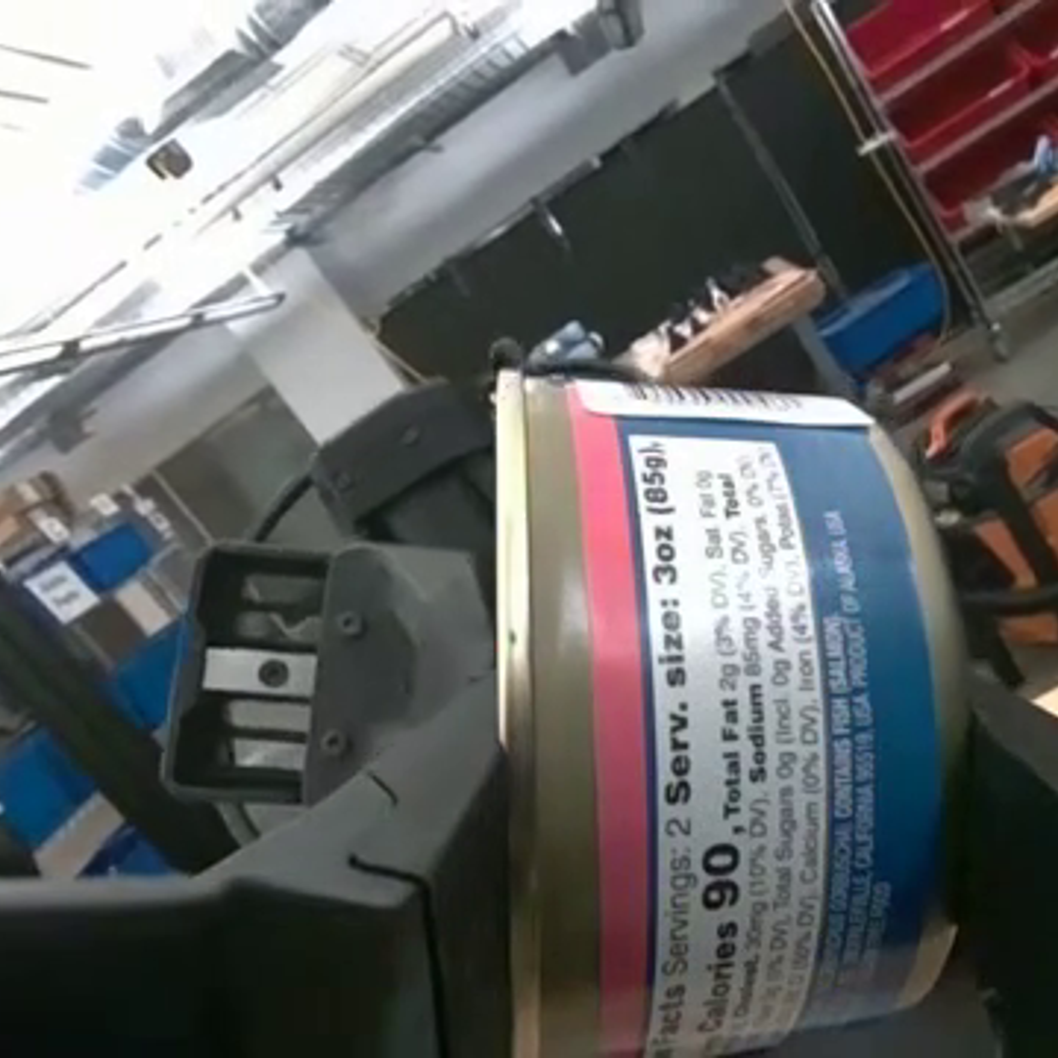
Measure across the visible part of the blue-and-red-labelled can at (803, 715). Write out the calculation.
True size ≈ 4.3 cm
Edge pixels: (504, 715), (965, 715)
Size in pixels = 965 - 504 = 461 px
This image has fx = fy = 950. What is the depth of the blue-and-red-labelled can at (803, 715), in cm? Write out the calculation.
Depth = focal length * true size / size in pixels = 950 * 4.3 / 461 = 8.9 cm
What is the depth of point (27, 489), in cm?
424.8
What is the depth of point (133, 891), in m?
0.034
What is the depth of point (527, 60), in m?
4.584
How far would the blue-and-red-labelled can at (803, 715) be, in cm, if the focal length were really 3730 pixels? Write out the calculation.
Depth = focal length * true size / size in pixels = 3730 * 4.3 / 461 = 34.8 cm
